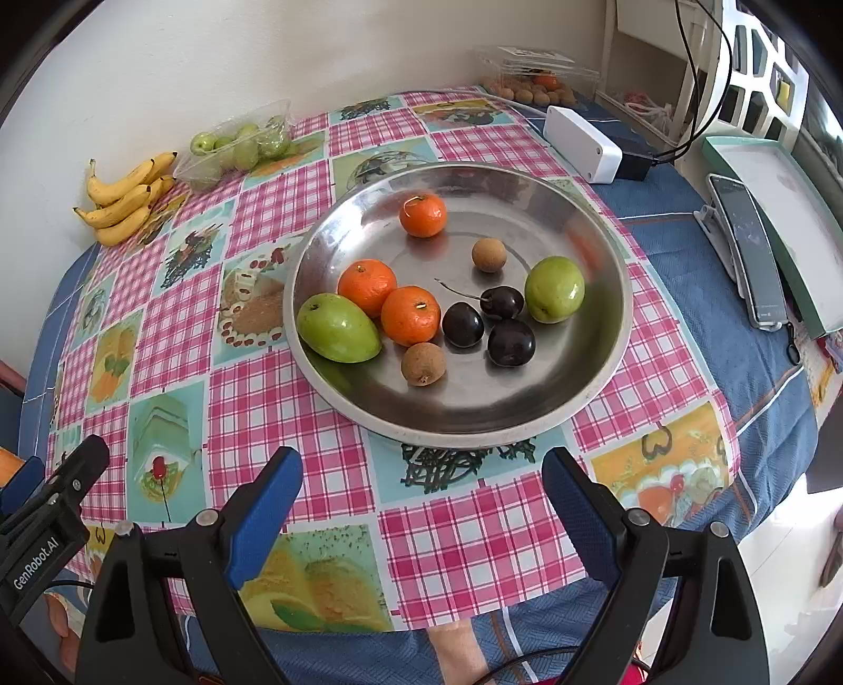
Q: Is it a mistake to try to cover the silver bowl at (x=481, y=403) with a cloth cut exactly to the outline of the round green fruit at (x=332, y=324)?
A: yes
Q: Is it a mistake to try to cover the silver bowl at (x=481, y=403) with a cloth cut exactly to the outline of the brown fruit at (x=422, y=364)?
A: yes
